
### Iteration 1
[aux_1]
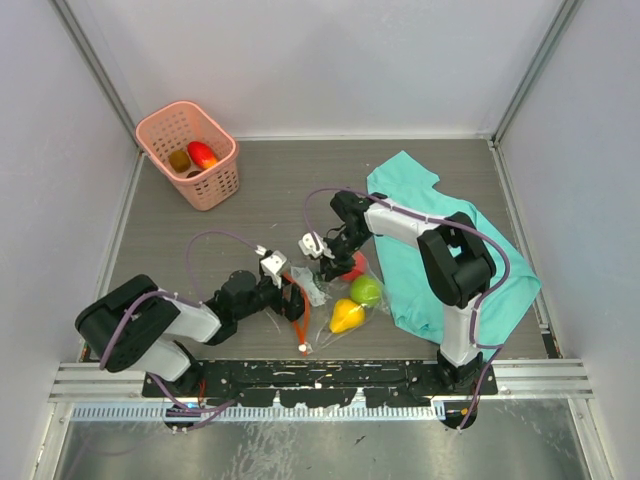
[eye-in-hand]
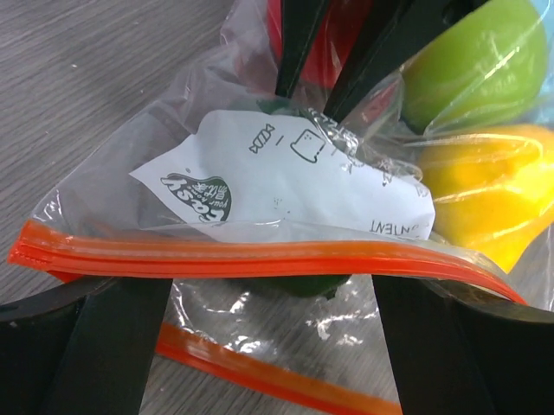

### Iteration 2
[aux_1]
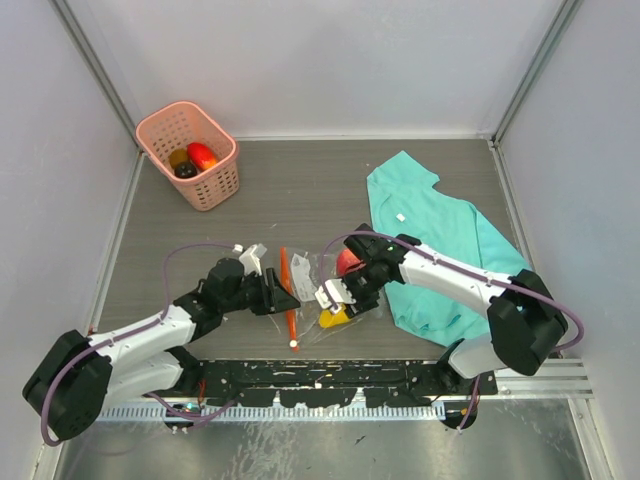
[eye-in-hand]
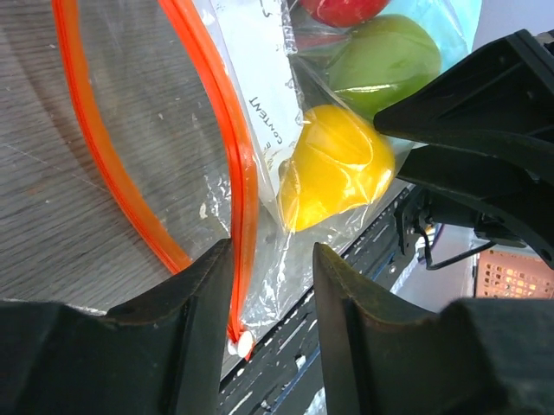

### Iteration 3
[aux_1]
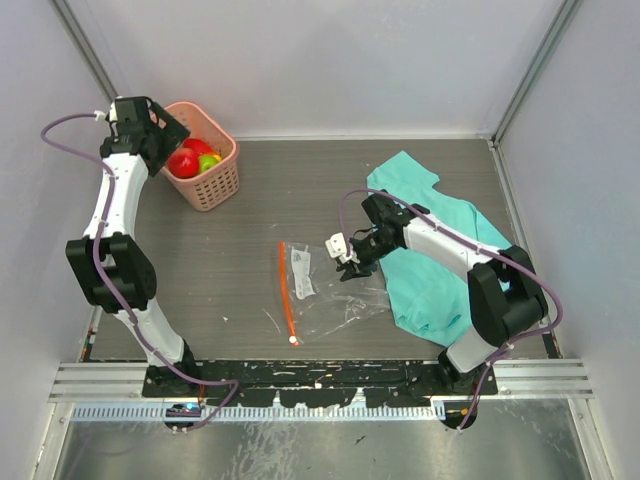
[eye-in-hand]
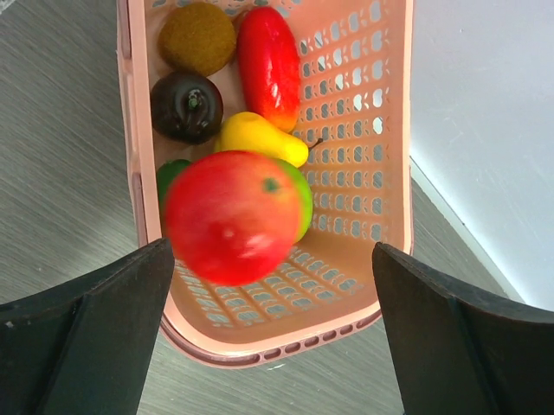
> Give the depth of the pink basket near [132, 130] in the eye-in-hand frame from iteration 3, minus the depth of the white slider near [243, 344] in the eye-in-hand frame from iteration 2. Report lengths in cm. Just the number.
-4.1
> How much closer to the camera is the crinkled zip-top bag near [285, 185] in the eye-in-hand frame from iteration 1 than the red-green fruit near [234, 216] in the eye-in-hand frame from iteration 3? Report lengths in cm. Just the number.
7.9
